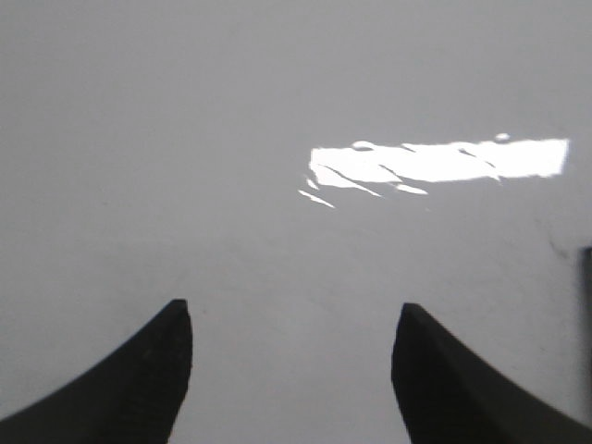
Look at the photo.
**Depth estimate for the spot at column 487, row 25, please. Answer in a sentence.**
Along the camera's viewing axis, the spot at column 487, row 25 is 277 mm out.

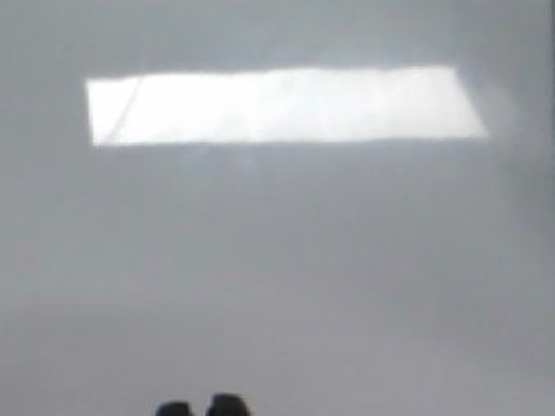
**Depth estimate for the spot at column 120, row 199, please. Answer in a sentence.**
Along the camera's viewing axis, the spot at column 120, row 199 is 224 mm out.

